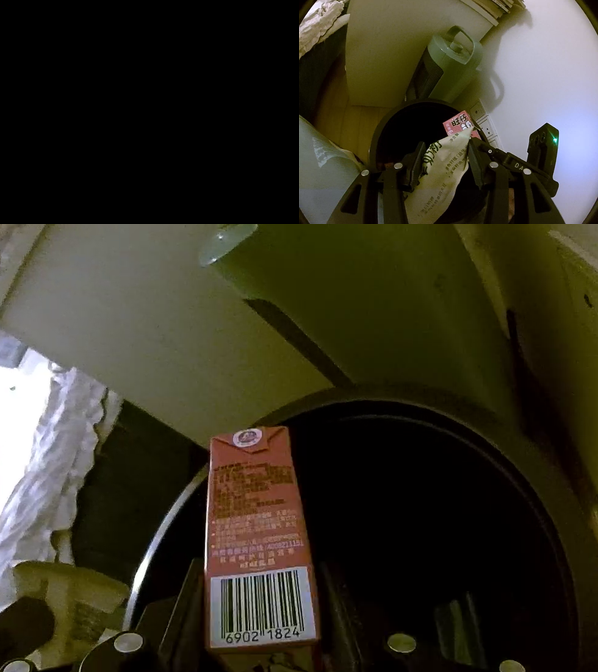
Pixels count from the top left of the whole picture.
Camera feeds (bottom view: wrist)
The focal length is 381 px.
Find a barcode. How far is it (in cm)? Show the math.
Pixel: (263, 608)
Endpoints: (210, 612), (311, 602)
Span in the image = √((311 − 210)² + (612 − 602)²) = 101 px
Physical span ≈ 2.8 cm
Depth = focal length × physical span / span in the image = 381 × 2.8 / 101 = 10.6 cm
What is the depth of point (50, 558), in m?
0.672
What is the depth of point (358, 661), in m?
0.074
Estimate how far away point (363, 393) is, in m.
0.186
